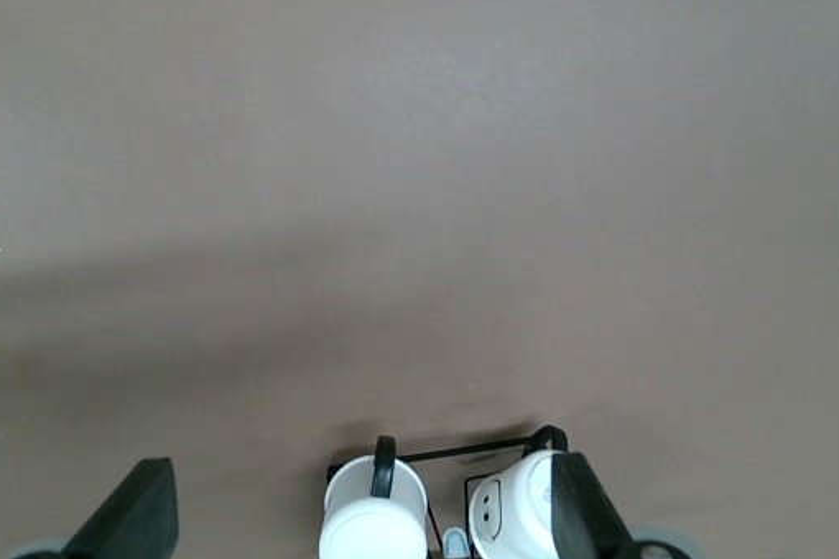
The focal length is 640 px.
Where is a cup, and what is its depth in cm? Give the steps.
Pixel: (372, 540)
Edges: (324, 519), (423, 519)
Size in the image = 423 - 324 = 99 px
True size: about 8.1 cm
Depth = focal length * true size / size in the image = 640 * 8.1 / 99 = 52.4 cm
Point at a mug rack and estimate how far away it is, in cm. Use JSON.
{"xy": [546, 438], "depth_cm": 60.5}
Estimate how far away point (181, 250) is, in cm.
61.2
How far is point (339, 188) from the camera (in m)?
0.61
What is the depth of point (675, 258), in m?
0.63
